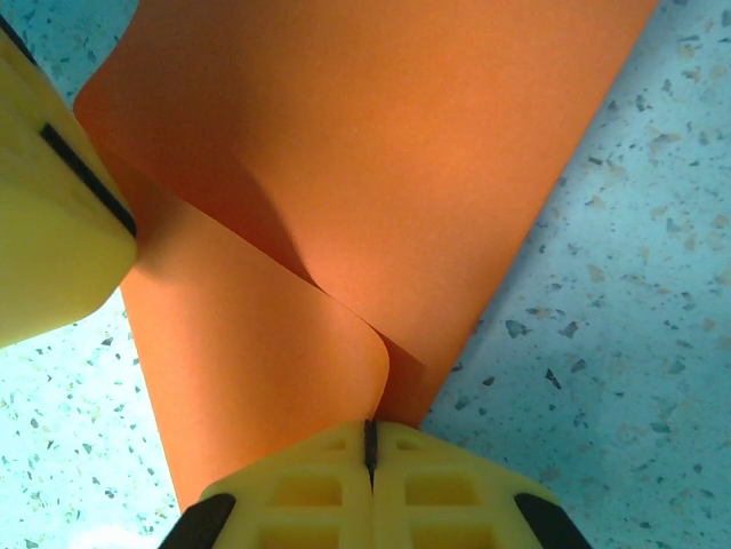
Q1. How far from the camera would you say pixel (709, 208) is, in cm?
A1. 7.9

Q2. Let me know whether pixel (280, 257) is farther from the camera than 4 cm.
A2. yes

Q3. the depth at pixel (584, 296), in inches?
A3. 3.3

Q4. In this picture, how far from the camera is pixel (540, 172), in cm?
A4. 8.3

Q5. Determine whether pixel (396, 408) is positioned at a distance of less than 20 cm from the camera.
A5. yes

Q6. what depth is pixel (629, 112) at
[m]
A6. 0.080

